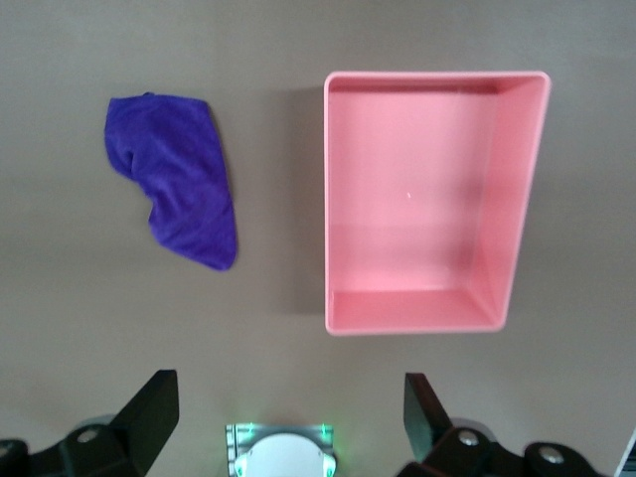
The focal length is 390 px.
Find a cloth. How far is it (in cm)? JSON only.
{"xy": [174, 188], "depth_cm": 50.5}
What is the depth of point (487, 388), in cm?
68.1
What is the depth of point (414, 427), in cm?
13.1
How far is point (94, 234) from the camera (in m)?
0.558
